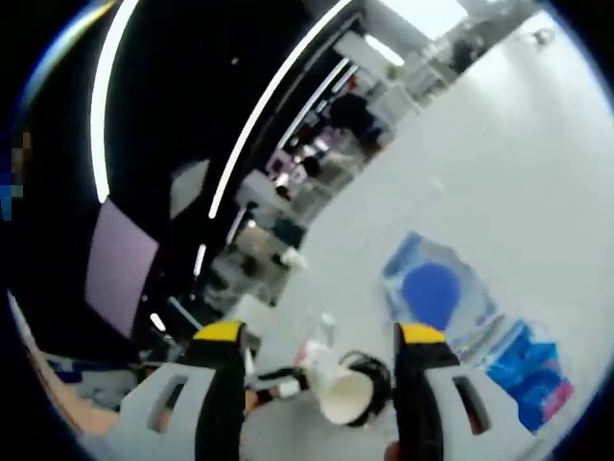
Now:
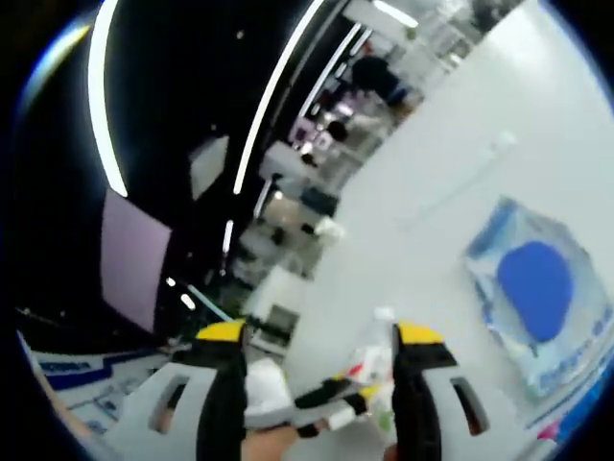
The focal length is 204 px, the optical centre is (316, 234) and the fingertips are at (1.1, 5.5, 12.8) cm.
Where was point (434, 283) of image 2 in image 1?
[361, 297]
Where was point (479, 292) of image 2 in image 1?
[388, 303]
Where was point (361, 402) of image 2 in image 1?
[304, 380]
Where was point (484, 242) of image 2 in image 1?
[395, 264]
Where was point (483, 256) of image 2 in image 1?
[393, 275]
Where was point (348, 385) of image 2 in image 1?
[296, 370]
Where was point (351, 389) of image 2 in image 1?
[298, 371]
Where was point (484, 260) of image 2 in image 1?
[394, 278]
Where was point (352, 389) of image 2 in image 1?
[299, 371]
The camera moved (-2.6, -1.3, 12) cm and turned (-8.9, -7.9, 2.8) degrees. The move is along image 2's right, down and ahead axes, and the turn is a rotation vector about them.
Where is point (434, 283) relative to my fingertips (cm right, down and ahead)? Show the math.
Same point in image 1: (361, 297)
Lens distortion: too large to triangulate
Estimated depth ≈ 25.6 cm
Right of the camera ≈ 17.1 cm
Down from the camera ≈ 7.2 cm
From the fingertips = (right, down, depth) - fingertips = (17.1, 7.2, 25.6) - (1.1, 5.5, 12.8) = (16.0, 1.7, 12.8) cm
Between the fingers? no
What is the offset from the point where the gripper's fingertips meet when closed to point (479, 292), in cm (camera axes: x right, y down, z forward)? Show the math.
Same point in image 1: (388, 303)
Lens distortion: too large to triangulate
Estimated depth ≈ 17.7 cm
Right of the camera ≈ 19.2 cm
Down from the camera ≈ 6.9 cm
From the fingertips = (right, down, depth) - fingertips = (19.2, 6.9, 17.7) - (1.1, 5.5, 12.8) = (18.1, 1.4, 4.9) cm
Between the fingers? no
